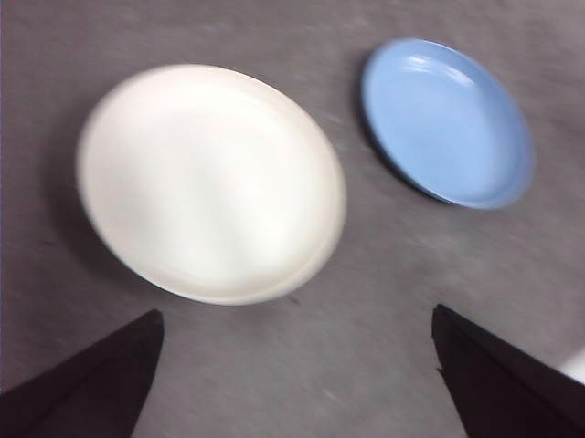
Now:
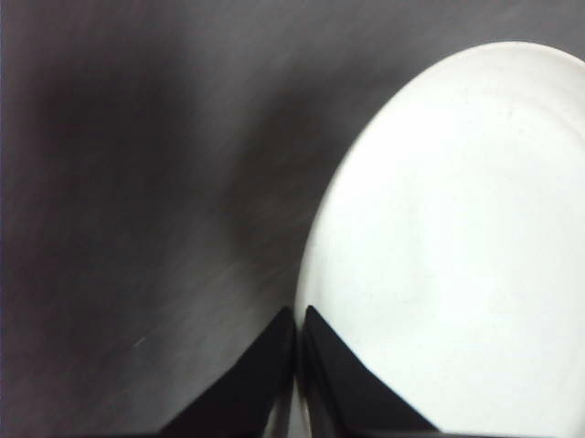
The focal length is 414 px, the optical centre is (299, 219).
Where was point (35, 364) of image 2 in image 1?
[9, 207]
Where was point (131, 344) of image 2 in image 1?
[71, 191]
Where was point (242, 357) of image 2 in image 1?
on the gripper
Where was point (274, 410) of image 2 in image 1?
on the gripper
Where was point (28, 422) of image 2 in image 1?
[11, 241]
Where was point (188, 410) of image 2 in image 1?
on the gripper
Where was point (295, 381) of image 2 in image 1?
on the gripper
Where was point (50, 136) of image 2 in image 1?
out of view
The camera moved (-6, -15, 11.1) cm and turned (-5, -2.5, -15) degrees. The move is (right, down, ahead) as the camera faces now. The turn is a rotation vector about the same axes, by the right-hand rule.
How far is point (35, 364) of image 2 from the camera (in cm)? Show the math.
Same point in image 1: (9, 207)
Lens distortion: small
Corrected for the turn = (9, 207) rotated by (5, 2.5, 15) degrees = (48, 100)
Parallax in y = 100 − 364 = -264 px
Pixels from centre = 100 − 219 = -119 px
Depth = (focal length × move down − pixels from centre × move ahead) / parallax = (414 × (-15) − (-119) × 11.1) / (-264) = (-6210 − (-1320.9)) / (-264) = -4889.1 / (-264) = 18.5 cm
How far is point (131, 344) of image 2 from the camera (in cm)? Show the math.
Same point in image 1: (71, 191)
Lens distortion: small
Corrected for the turn = (71, 191) rotated by (5, 2.5, 15) degrees = (110, 100)
Parallax in y = 100 − 344 = -244 px
Pixels from centre = 100 − 219 = -119 px
Depth = (focal length × move down − pixels from centre × move ahead) / parallax = (414 × (-15) − (-119) × 11.1) / (-244) = (-6210 − (-1320.9)) / (-244) = -4889.1 / (-244) = 20.0 cm
